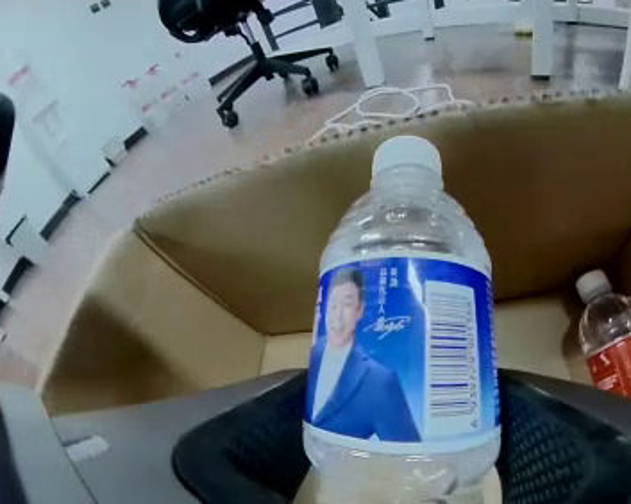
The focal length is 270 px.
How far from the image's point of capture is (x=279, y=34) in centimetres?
238.4

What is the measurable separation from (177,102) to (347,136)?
124.74 inches

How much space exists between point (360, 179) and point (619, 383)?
0.228 m

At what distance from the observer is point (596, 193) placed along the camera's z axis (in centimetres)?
10.8

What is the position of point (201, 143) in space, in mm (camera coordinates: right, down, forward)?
(-518, -458, 1157)

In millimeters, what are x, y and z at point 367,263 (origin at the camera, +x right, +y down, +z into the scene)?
(13, 3, 70)

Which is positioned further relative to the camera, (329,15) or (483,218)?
(329,15)

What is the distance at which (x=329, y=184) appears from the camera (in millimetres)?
153

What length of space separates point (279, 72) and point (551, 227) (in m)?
1.227

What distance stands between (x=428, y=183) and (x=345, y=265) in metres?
0.043

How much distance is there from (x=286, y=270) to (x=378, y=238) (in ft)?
0.507

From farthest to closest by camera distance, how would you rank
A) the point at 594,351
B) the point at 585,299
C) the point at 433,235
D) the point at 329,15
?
the point at 329,15
the point at 585,299
the point at 594,351
the point at 433,235

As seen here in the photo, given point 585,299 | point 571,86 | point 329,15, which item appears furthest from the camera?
point 329,15

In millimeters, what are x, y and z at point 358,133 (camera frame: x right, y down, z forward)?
(20, -61, 130)

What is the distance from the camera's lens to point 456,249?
0.068 meters

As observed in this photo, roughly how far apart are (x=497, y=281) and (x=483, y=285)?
0.164m

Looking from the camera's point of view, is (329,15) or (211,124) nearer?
(211,124)

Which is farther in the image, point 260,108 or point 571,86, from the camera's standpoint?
point 260,108

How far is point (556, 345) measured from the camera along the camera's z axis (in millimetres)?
167

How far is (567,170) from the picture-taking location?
10.5 centimetres

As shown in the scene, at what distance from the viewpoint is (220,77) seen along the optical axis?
290.0cm

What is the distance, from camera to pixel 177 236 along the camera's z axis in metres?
0.213

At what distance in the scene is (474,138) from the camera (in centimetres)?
11.1
